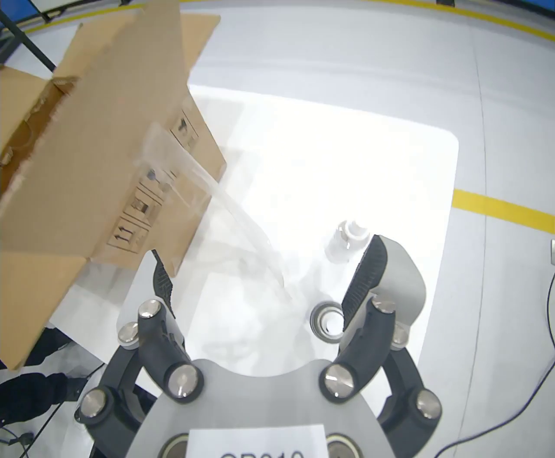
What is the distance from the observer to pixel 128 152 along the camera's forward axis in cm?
20.3

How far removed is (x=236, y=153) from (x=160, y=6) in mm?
263

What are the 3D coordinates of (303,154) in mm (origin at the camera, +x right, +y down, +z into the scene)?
(59, -138, 387)

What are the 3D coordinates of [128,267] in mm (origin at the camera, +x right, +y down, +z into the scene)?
(-177, 47, 259)

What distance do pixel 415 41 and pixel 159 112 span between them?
182.5 cm

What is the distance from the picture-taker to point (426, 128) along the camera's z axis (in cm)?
36.6

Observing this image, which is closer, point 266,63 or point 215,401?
point 215,401

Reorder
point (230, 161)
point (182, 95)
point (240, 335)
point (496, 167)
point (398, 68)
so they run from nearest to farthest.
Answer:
point (182, 95) < point (240, 335) < point (230, 161) < point (496, 167) < point (398, 68)

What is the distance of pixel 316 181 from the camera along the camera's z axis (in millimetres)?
368

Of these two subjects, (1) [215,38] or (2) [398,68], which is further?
(1) [215,38]

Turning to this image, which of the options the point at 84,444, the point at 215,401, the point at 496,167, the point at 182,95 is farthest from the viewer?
the point at 496,167

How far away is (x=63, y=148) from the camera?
0.14 metres

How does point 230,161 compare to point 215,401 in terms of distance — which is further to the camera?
point 230,161

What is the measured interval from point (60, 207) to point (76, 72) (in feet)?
1.04

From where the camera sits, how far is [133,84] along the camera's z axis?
0.556ft

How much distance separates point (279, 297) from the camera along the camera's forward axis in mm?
323

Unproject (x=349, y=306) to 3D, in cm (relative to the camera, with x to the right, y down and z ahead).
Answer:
(3.3, 3.3, 8.8)

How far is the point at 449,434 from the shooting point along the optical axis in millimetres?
646

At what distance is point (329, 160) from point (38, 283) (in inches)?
16.47

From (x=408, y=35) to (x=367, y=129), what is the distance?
1578 mm

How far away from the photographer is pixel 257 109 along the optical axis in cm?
43.4

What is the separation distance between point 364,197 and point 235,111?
0.32 m

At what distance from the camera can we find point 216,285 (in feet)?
1.13
